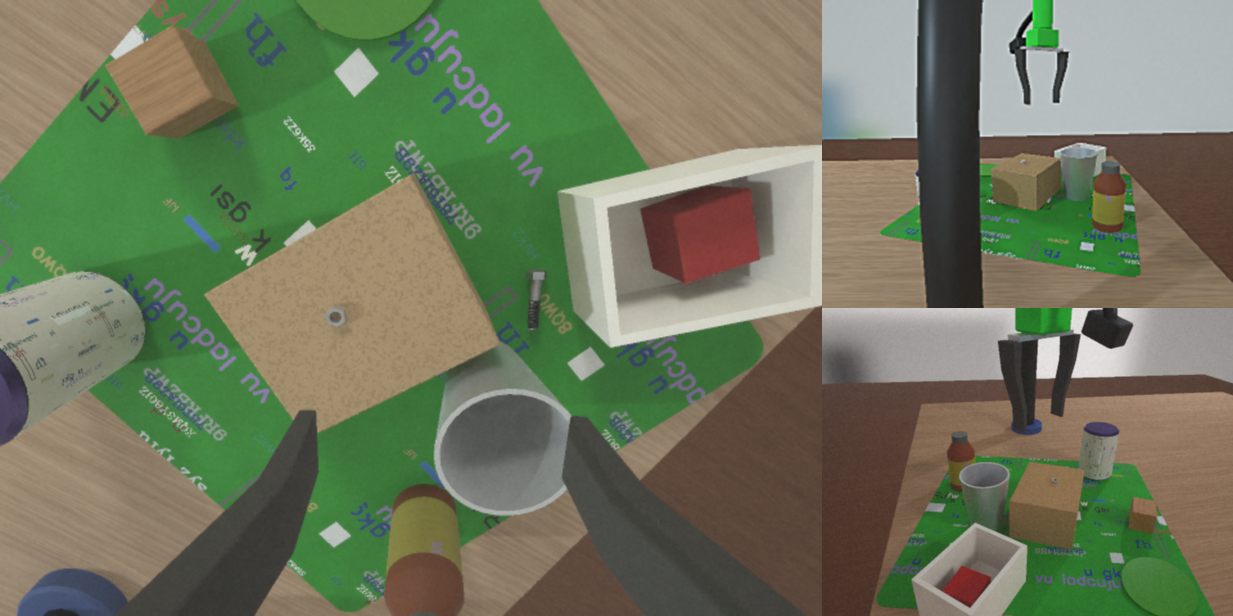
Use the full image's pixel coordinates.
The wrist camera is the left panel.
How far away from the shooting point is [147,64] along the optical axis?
0.796ft

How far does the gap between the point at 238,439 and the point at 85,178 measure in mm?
214

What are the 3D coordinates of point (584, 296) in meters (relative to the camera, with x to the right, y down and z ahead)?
(0.109, -0.007, 0.281)

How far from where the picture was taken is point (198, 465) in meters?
0.364

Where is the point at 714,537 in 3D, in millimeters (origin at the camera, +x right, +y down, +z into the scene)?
(949, 716, 1408)

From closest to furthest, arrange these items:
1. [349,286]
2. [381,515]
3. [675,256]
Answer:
[349,286], [675,256], [381,515]

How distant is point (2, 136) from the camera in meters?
0.293

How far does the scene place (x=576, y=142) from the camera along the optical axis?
28.3 cm

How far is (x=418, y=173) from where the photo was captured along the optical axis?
0.291 metres

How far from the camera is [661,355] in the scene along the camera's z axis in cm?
32.4

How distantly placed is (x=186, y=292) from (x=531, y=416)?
254 mm

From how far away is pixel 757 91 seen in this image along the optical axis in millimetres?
272

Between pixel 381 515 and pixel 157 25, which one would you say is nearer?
pixel 157 25

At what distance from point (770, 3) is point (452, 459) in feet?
1.053

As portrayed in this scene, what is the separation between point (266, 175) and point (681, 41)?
0.868 ft

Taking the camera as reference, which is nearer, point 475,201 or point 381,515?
point 475,201

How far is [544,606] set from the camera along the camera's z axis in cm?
151.5
